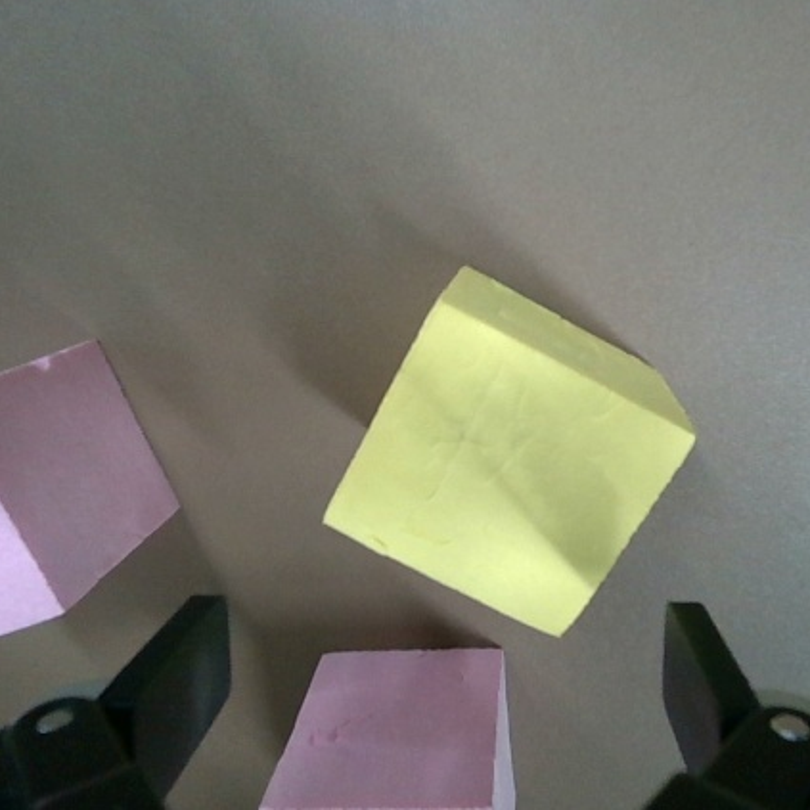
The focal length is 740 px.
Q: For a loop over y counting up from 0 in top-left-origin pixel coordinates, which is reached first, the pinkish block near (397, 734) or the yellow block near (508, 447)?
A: The yellow block
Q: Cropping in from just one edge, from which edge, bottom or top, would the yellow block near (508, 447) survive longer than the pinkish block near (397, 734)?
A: Bottom
